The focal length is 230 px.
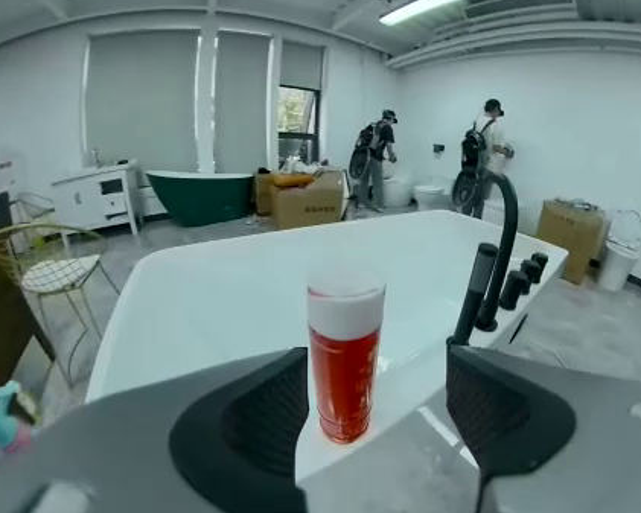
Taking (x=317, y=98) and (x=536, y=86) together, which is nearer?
(x=536, y=86)

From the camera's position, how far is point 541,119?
1.662m

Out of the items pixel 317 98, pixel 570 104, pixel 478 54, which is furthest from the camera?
pixel 317 98

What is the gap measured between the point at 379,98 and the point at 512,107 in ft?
7.234

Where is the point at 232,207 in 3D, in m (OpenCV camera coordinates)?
(-1.067, -0.570, 2.731)

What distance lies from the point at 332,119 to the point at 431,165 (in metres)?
1.788

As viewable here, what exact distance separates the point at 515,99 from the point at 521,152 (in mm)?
725

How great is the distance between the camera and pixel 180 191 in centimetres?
230.8

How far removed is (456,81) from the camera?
2492mm

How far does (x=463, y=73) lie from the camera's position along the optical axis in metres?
2.343

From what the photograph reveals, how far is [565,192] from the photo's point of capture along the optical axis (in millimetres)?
1648

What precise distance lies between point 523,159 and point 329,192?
2490mm

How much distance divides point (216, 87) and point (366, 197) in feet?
8.432

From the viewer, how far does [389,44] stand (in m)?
2.790

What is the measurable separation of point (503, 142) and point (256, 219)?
3.060 m

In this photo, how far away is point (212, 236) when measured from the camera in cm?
234.0

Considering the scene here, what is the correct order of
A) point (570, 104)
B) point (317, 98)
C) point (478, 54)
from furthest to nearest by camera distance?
1. point (317, 98)
2. point (478, 54)
3. point (570, 104)

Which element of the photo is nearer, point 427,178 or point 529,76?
point 529,76

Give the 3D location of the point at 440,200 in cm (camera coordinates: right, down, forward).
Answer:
(160.4, -77.1, 275.3)

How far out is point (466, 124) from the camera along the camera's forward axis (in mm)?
2575

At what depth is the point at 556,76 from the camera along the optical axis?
4.290 feet

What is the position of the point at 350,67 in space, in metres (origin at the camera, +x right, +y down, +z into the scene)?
(0.346, -3.019, 3.015)

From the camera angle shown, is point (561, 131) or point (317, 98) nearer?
point (561, 131)
